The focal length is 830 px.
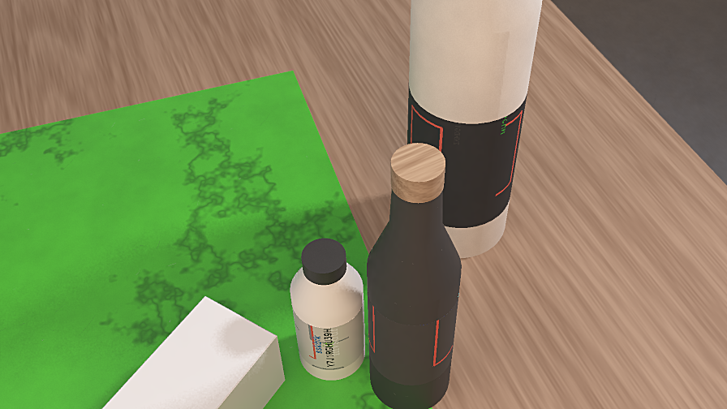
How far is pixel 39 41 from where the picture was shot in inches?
36.15

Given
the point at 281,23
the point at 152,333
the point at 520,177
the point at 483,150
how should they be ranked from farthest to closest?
the point at 281,23, the point at 520,177, the point at 152,333, the point at 483,150

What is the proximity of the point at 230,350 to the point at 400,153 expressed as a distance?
0.206m

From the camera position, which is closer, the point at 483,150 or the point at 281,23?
the point at 483,150

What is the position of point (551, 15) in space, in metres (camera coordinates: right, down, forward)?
(0.210, -0.211, 0.930)

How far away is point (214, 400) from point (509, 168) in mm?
281

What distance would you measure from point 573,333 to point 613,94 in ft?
0.971

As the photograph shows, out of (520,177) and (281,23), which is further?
(281,23)

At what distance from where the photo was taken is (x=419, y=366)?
0.561m

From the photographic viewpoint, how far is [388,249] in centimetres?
49.8

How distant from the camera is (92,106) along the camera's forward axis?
845 millimetres

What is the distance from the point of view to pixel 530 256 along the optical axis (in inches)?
27.78

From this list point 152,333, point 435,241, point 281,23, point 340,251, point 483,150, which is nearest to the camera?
point 435,241

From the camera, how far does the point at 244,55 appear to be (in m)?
0.895

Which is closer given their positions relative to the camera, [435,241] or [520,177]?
[435,241]

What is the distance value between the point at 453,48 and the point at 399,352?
0.203 meters

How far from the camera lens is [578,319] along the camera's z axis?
2.175ft

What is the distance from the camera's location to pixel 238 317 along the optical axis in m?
0.593

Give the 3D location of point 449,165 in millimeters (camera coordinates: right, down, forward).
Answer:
(65, -30, 625)

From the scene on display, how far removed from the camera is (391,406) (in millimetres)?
611

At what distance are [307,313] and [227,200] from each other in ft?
0.712

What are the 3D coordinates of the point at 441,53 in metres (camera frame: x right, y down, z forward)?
(0.052, -0.100, 0.553)

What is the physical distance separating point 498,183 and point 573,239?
11.1 centimetres
